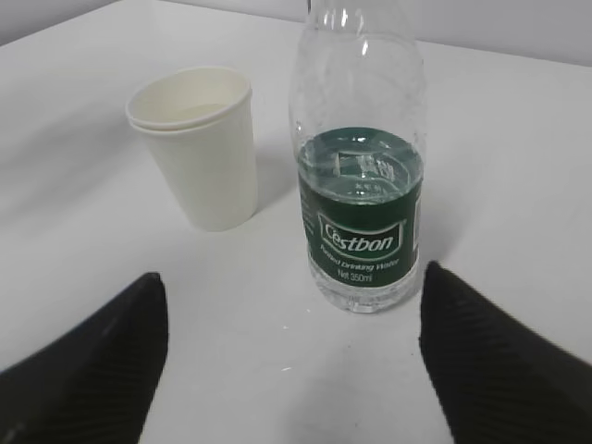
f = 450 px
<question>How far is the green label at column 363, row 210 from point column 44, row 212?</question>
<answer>27.8 cm</answer>
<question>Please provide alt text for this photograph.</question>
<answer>A partly filled bottle of Cestbon drinking water stands beside a paper cup, with two dark gripper fingers in the foreground.</answer>
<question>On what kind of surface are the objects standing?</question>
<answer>The objects are standing on a smooth, white, tabletop-like surface.</answer>
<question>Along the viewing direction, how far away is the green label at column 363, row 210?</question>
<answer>19.1 cm</answer>
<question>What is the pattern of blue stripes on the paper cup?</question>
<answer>The cup is plain white, without stripes.</answer>
